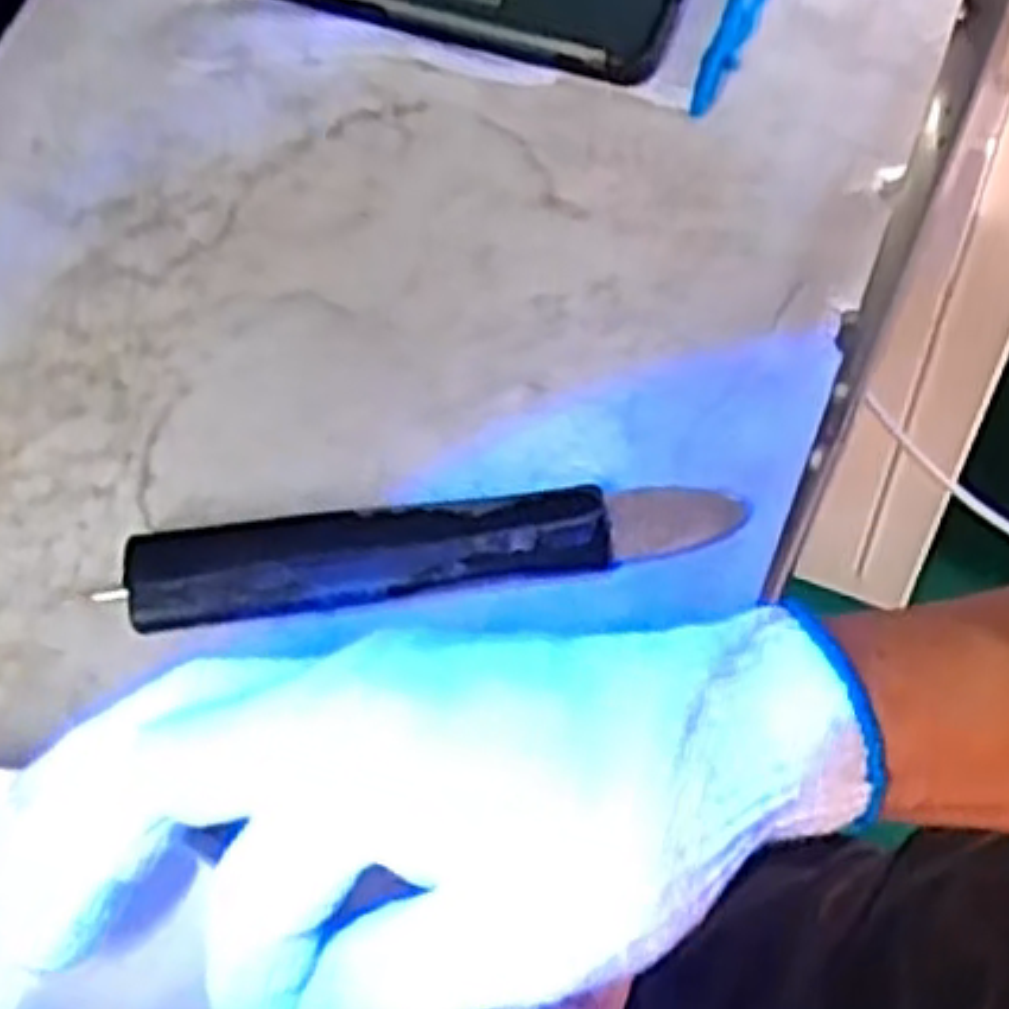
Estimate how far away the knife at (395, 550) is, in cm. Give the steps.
Edge pixels: (119, 587), (745, 509)
Real size across the view: about 17.6 cm
Size in pixels = sqrt((745 - 119)^2 + (587 - 509)^2) = 631 px
Focal length: about 1410 px
Depth = focal length * real size / size in pixels = 1410 * 17.6 / 631 = 39.3 cm
